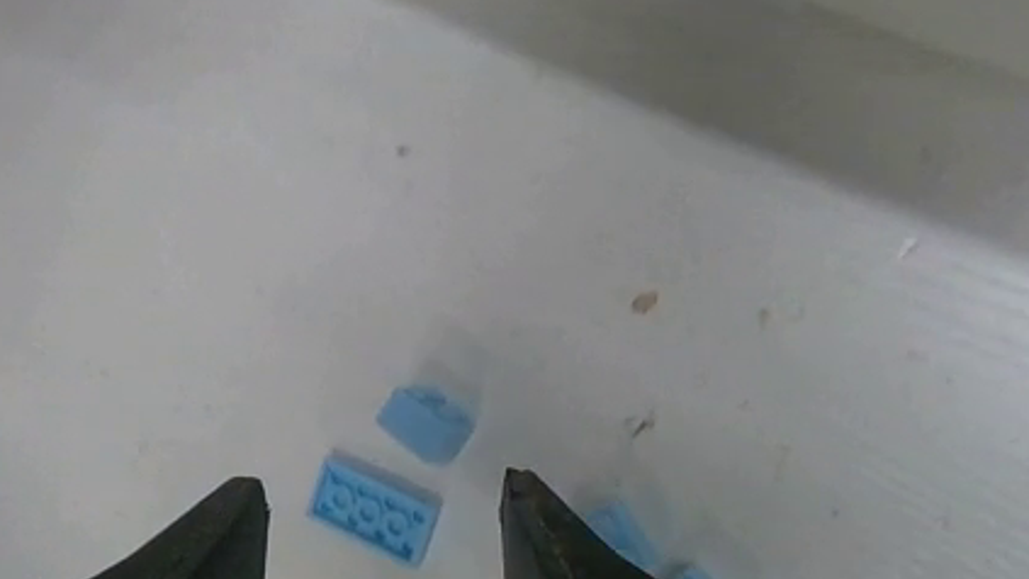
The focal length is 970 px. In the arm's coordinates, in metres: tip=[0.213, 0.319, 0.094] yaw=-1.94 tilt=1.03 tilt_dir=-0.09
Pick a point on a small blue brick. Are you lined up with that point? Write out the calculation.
Small blue brick: pixel (370, 504)
Where the gripper would land, going straight down: (535, 484)
Error right in the picture ≈ -0.040 m
Error up in the picture ≈ -0.004 m
Picture right, in the arm's axes = (cos(yaw), sin(yaw)) = (cos(-1.94), sin(-1.94)) = (-0.361, -0.933)
Picture up, in the arm's axes = (-sin(yaw), cos(yaw)) = (0.933, -0.361)
Move = error right × picture right + error up × picture up = -0.040 × (-0.361, -0.933) + (-0.004) × (0.933, -0.361) = (0.011, 0.039) m
Goal = tip + move = (0.213, 0.319) + (0.011, 0.039) = (0.224, 0.358) m
Distance to move = √(0.011² + 0.039²) = 0.041 m
Lined up (within 0.02 m)? 0.041 ≥ 0.02, so no
